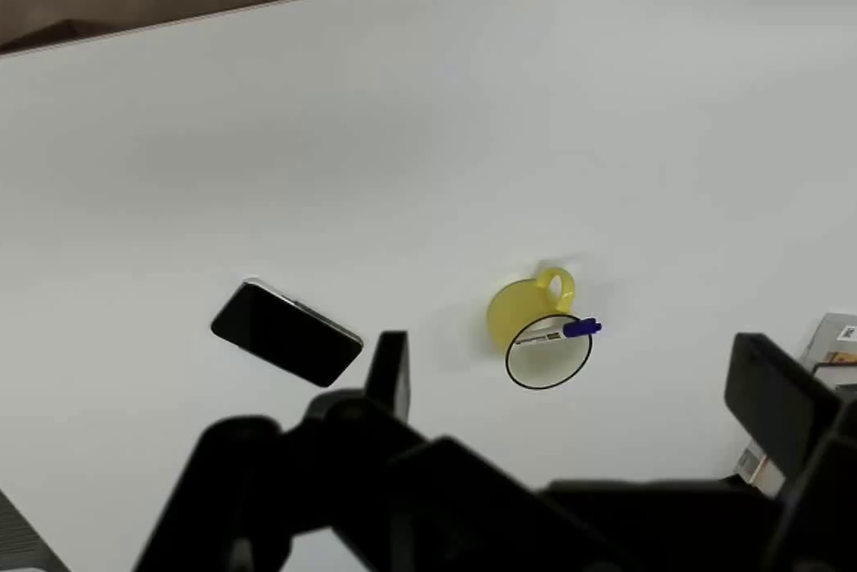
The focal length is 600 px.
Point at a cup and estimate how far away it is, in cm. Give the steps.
Position in the image: (542, 365)
Edge pixels: (523, 280), (556, 385)
Span in the image = √((556 − 523)² + (385 − 280)²) = 110 px
Physical span ≈ 12.1 cm
Depth = focal length × physical span ÷ span in the image = 600 × 12.1 ÷ 110 = 66.0 cm
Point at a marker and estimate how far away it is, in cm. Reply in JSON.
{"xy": [585, 326], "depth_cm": 60.7}
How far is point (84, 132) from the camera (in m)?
0.488
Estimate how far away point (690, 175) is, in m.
0.670
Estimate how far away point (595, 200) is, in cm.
65.4
